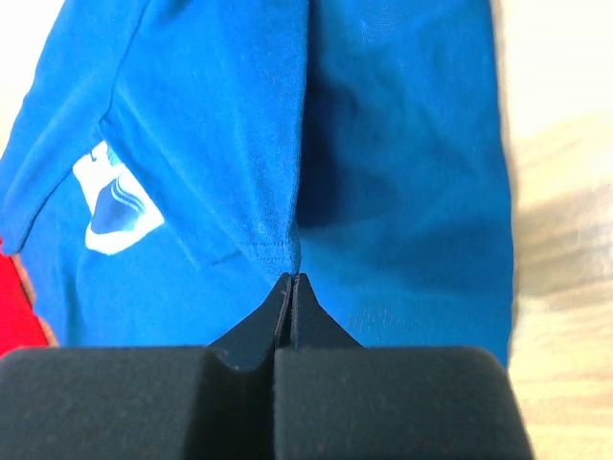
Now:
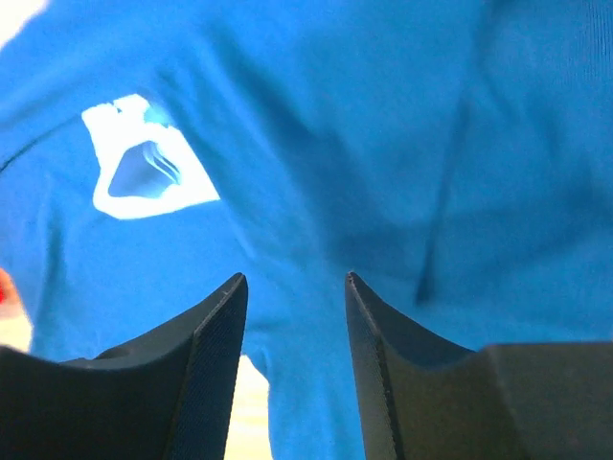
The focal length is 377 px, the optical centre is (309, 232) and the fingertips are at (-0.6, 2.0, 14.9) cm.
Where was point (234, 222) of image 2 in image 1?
[180, 239]
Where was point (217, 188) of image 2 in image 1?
[161, 210]
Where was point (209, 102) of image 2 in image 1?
[140, 134]
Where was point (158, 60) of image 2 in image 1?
[105, 108]
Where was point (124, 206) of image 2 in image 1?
[109, 241]
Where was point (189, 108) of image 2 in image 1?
[130, 143]
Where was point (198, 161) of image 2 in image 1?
[143, 188]
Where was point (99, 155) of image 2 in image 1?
[88, 201]
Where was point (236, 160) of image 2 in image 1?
[167, 180]
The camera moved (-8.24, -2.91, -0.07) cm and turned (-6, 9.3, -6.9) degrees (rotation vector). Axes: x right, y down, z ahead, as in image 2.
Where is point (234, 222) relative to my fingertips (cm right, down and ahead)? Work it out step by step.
Same point in image 1: (180, 239)
Lens distortion: small
With the camera's turn undone = (180, 239) rotated by (6, -9.3, 6.9) degrees = (109, 178)
Disparity in x = 109 - 234 = -125 px
Pixels from centre = 109 - 309 = -200 px
Depth = (focal length * move right - pixels from centre * move ahead) / disparity = (377 * (-8.24) - (-200) * (-0.07)) / (-125) = (-3106.48 - 14) / (-125) = -3120.48 / (-125) = 25.0 cm
Right of the camera = (x - centre x) * depth / focal length = (234 - 309) * 25.0 / 377 = -5.0 cm
Down from the camera = (y - centre y) * depth / focal length = (222 - 232) * 25.0 / 377 = -0.7 cm
Offset = (right, down, depth) - fingertips = (-5.0, -0.7, 25.0) - (-0.6, 2.0, 14.9) = (-4.4, -2.7, 10.1) cm
If I closed now, would that point be between the fingertips? no
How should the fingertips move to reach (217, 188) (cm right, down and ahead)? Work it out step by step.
Same point in image 1: (161, 210)
Lens distortion: small
With the camera's turn undone = (161, 210) rotated by (6, -9.3, 6.9) degrees = (89, 143)
Disparity in x = 89 - 217 = -128 px
Pixels from centre = 89 - 309 = -220 px
Depth = (focal length * move right - pixels from centre * move ahead) / disparity = (377 * (-8.24) - (-220) * (-0.07)) / (-128) = (-3106.48 - 15.4) / (-128) = -3121.88 / (-128) = 24.4 cm
Right of the camera = (x - centre x) * depth / focal length = (217 - 309) * 24.4 / 377 = -6.0 cm
Down from the camera = (y - centre y) * depth / focal length = (188 - 232) * 24.4 / 377 = -2.8 cm
Offset = (right, down, depth) - fingertips = (-6.0, -2.8, 24.4) - (-0.6, 2.0, 14.9) = (-5.4, -4.8, 9.5) cm
If I closed now, would that point be between the fingertips? no
